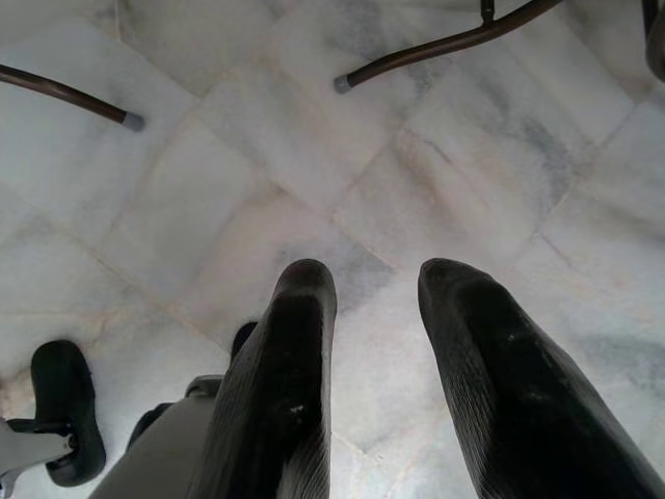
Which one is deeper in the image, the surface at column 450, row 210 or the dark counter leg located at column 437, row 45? The surface at column 450, row 210.
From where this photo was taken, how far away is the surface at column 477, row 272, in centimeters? 8.5 centimeters.
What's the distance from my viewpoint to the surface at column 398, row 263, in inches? 26.5 inches.
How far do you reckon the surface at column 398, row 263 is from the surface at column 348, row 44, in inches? 15.3 inches.
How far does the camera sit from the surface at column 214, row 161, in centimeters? 67.7 centimeters.
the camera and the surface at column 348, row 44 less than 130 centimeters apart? Yes.
